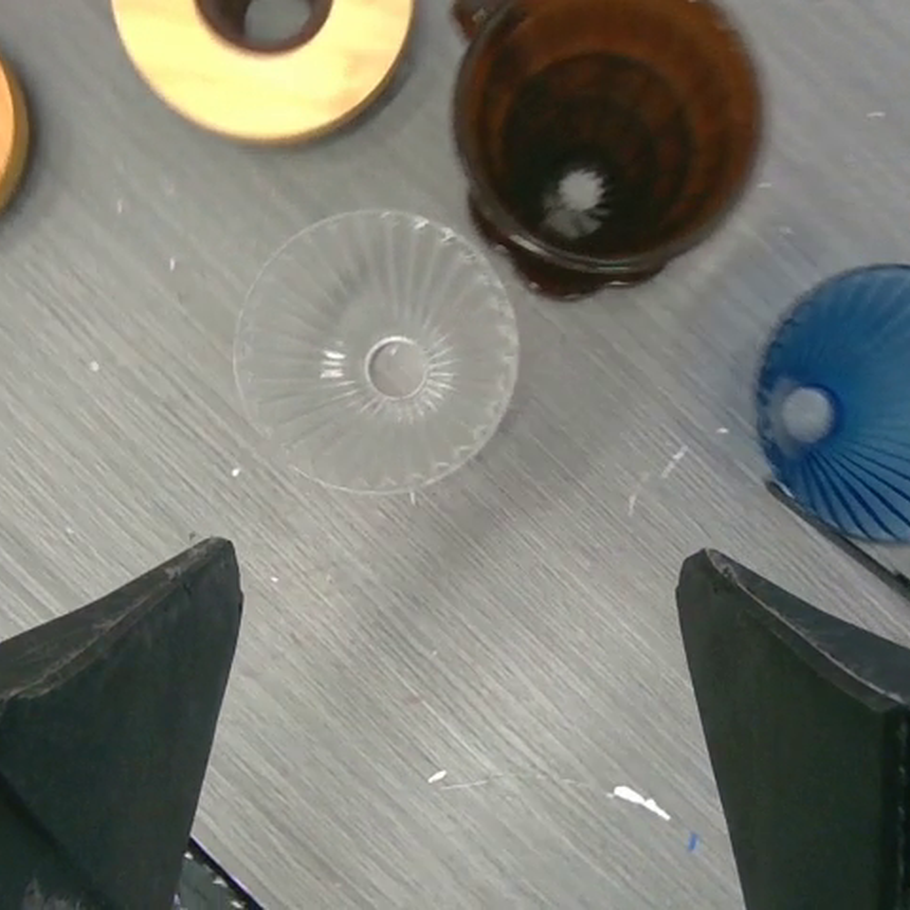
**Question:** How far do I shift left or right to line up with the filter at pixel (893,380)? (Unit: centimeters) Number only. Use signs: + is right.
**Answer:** +16.8

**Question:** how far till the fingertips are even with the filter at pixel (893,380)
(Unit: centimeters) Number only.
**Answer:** 14.8

